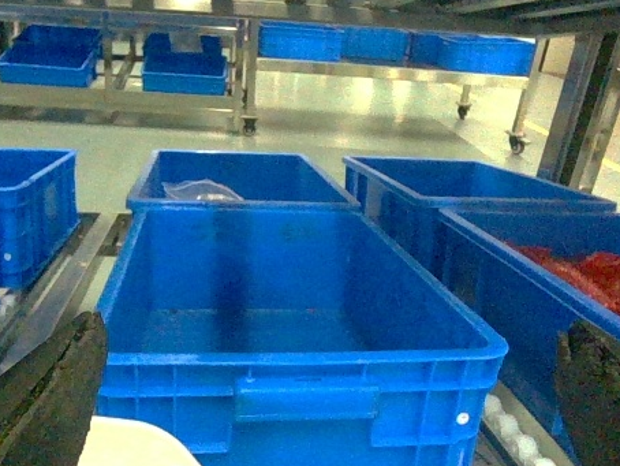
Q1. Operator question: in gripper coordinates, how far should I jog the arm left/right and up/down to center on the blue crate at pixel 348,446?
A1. The gripper should go 5.3 cm right and 29.1 cm down.

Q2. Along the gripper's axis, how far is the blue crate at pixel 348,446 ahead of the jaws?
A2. 20.5 cm or so.

